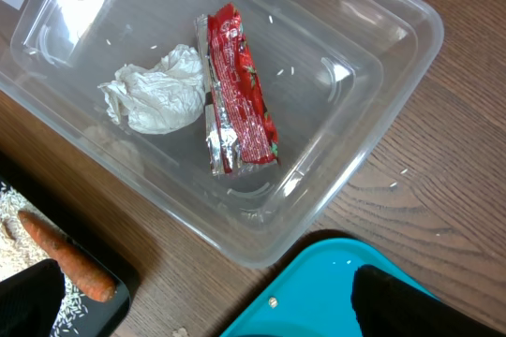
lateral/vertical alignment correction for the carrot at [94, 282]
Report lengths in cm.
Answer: left: 10.8 cm, down: 15.1 cm
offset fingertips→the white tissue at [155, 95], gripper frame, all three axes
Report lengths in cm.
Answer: left: 4.3 cm, up: 1.8 cm, forward: 17.9 cm
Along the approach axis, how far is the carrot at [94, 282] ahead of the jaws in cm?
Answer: 14.1 cm
